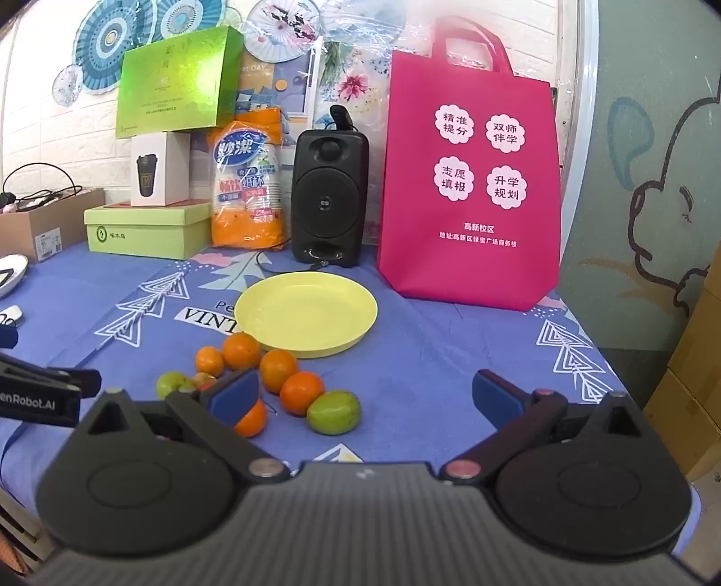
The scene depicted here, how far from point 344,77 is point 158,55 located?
39.6 centimetres

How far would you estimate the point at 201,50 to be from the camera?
45.6 cm

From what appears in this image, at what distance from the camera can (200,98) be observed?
19.44 inches

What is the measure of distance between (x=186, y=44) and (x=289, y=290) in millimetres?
531

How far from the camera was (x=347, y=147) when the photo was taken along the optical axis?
50.6 centimetres

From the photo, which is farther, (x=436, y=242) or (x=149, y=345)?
(x=436, y=242)

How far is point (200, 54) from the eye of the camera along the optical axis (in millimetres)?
459

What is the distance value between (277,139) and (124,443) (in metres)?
0.641

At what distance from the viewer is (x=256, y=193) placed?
58.1 cm

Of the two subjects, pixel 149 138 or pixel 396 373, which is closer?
pixel 396 373

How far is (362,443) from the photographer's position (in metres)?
0.261

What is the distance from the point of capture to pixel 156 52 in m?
0.454

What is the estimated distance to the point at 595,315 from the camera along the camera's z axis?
2.372 ft

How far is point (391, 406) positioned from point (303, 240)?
0.352 m

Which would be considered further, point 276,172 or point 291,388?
point 276,172

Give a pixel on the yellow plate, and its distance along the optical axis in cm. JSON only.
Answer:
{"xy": [312, 310], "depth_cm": 45.1}

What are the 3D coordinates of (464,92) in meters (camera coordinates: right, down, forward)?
(0.172, -0.334, 0.481)

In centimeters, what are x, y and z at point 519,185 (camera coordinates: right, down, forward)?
(25.4, -16.8, 48.4)
